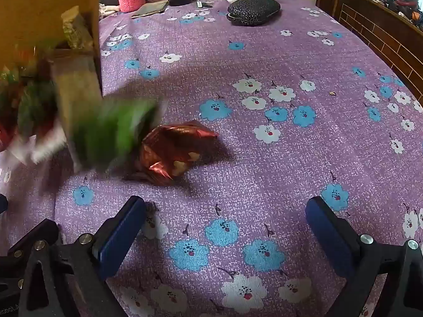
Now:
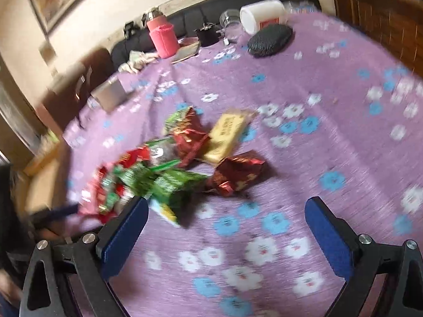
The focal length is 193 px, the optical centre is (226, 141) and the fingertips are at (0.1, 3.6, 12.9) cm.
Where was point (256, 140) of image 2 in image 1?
[231, 122]
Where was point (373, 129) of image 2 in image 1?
[372, 137]
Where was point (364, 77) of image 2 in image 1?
[361, 76]
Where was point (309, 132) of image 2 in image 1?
[305, 126]
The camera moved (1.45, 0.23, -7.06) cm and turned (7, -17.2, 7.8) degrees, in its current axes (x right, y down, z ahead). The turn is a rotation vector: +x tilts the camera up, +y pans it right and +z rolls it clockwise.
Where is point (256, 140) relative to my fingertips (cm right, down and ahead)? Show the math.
Match in image 1: (231, 122)
Lens distortion: small
Corrected for the turn = (231, 122) rotated by (-7, 17.2, -7.8) degrees = (290, 141)
Parallax in x = 290 - 256 = 34 px
Pixels from centre = 290 - 226 = 64 px
Depth = (focal length · move right - pixels from centre · move ahead) / parallax = (193 · 1.45 - 64 · (-7.06)) / 34 = (279.85 - (-451.84)) / 34 = 731.69 / 34 = 21.5 cm
Right of the camera = (x - centre x) · depth / focal length = (256 - 226) · 21.5 / 193 = 3.3 cm
Down from the camera = (y - centre y) · depth / focal length = (140 - 141) · 21.5 / 193 = -0.1 cm
Offset = (right, down, depth) - fingertips = (3.3, -0.1, 21.5) - (0.1, 3.6, 12.9) = (3.2, -3.7, 8.6) cm
Between the fingers? no
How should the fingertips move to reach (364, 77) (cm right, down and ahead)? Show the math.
Match in image 1: (361, 76)
Lens distortion: significant, but it mostly cancels in the depth
Corrected for the turn = (361, 76) rotated by (-7, 17.2, -7.8) degrees = (451, 59)
Parallax in x = 451 - 364 = 87 px
Pixels from centre = 451 - 226 = 225 px
Depth = (focal length · move right - pixels from centre · move ahead) / parallax = (193 · 1.45 - 225 · (-7.06)) / 87 = (279.85 - (-1588.5)) / 87 = 1868.35 / 87 = 21.5 cm
Right of the camera ≈ 20.2 cm
Down from the camera ≈ -9.4 cm
Offset = (right, down, depth) - fingertips = (20.2, -9.4, 21.5) - (0.1, 3.6, 12.9) = (20.1, -13.0, 8.6) cm
Between the fingers? no
